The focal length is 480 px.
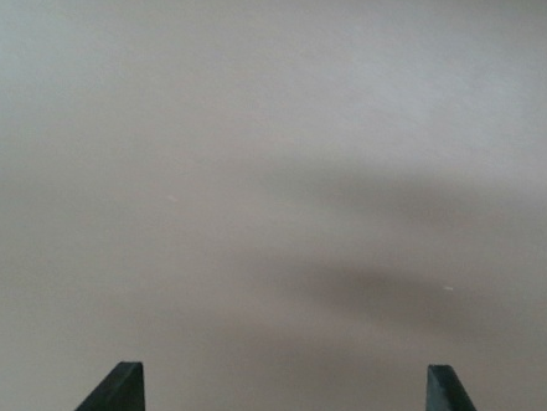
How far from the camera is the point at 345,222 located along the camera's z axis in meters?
0.437

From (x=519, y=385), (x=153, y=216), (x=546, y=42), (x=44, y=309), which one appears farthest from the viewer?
(x=44, y=309)

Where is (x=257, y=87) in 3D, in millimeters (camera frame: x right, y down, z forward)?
(-14, -108, 441)

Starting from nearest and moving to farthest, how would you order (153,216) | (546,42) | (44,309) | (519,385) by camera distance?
(546,42) → (519,385) → (153,216) → (44,309)

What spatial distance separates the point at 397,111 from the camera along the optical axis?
407 millimetres

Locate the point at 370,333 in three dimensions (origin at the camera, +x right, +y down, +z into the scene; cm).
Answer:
(9.1, 11.9, 44.6)

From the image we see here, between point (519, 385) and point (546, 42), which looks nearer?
point (546, 42)

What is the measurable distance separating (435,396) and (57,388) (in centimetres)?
53.5

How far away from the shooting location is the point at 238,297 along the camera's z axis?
1.573ft

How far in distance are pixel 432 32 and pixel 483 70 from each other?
53mm

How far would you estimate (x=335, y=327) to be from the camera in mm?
455

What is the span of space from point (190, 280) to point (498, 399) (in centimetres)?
31.1

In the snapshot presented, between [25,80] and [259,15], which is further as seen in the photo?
[25,80]

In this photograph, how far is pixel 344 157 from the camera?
1.403 feet

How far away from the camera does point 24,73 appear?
513 millimetres

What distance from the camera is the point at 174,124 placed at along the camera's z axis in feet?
1.547

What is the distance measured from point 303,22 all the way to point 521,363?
0.358m

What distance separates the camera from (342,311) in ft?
1.477

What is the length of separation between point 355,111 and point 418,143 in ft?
0.204

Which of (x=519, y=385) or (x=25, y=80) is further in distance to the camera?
(x=25, y=80)

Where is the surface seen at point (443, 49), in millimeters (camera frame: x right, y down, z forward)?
(143, -131, 388)

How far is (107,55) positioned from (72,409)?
1.264ft

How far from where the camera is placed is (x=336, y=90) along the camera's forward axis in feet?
1.378
